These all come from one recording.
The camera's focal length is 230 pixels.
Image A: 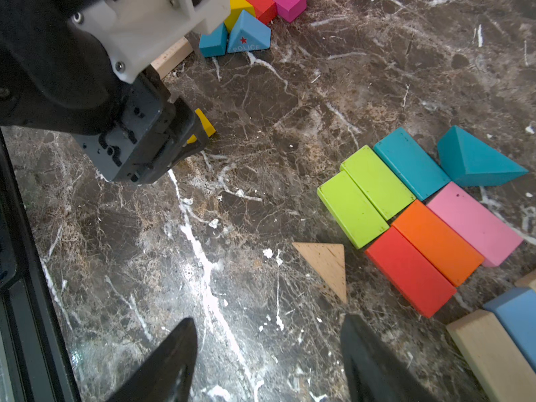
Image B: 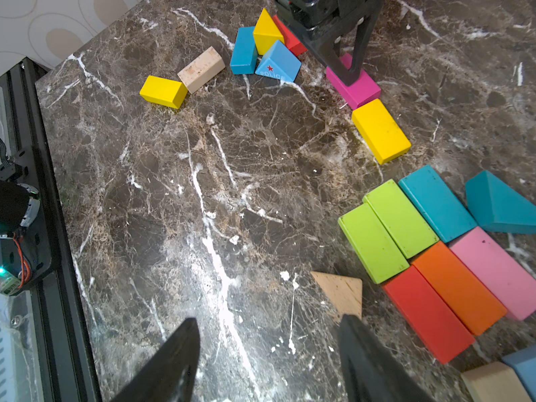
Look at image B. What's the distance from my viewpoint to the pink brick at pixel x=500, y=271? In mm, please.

169mm.

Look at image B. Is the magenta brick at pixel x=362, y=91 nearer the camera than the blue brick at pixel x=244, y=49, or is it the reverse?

The magenta brick.

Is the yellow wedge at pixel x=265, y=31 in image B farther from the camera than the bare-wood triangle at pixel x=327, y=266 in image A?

Yes.

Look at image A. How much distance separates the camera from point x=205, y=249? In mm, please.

227mm.

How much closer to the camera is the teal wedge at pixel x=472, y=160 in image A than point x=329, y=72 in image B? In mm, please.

84mm.

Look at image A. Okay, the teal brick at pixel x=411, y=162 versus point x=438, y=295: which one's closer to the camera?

Point x=438, y=295.

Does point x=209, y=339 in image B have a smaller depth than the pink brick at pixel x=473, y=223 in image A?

No.

